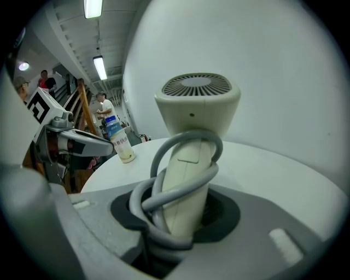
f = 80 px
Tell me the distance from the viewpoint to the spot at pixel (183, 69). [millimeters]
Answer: roughly 391 millimeters
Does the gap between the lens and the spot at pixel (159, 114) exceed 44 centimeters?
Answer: yep
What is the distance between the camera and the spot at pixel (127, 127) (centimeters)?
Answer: roughly 434.7 centimeters
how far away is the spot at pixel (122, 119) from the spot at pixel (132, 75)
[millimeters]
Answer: roughly 3990 millimeters
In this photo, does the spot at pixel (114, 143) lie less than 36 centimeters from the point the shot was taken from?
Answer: yep
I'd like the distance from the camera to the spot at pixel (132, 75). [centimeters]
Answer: roughly 118.2 centimeters
